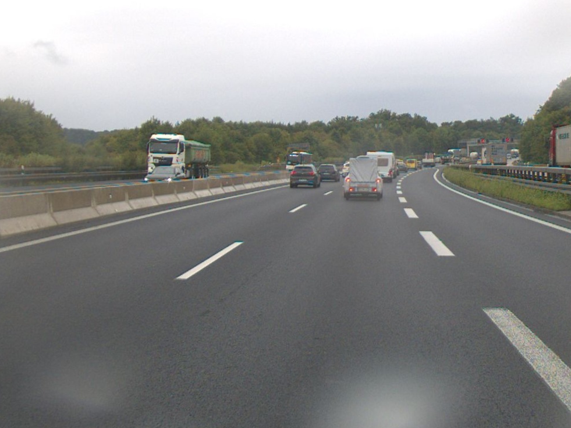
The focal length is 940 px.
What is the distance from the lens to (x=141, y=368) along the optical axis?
7.33 meters

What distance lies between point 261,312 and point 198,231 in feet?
39.9

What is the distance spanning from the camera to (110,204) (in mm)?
27841

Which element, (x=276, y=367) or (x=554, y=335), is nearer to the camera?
(x=276, y=367)

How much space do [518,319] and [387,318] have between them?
1337 mm

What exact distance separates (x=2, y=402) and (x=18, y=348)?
6.48 ft

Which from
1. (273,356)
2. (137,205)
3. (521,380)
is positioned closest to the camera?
(521,380)

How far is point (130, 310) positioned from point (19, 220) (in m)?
11.1

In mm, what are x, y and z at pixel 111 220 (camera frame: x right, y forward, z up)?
(-4652, 25907, -137)

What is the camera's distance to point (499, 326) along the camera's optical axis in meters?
8.91

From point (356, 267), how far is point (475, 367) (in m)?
6.98

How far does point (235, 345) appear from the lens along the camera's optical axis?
27.0 feet

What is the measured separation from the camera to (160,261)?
15.3 metres

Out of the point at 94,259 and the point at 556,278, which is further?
the point at 94,259

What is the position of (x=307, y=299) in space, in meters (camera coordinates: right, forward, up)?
(0.26, 10.96, -0.94)

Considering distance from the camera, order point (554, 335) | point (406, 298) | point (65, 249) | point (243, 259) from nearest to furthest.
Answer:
1. point (554, 335)
2. point (406, 298)
3. point (243, 259)
4. point (65, 249)

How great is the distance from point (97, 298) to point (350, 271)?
13.9 ft

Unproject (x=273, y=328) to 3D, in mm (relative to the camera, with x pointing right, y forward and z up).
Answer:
(-106, 9067, -1039)

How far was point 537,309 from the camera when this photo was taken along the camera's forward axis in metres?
10.1

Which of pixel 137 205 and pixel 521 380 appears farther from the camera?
pixel 137 205

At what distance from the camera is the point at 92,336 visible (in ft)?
28.7

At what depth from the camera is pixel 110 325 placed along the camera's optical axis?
941 cm

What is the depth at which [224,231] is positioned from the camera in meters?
21.8
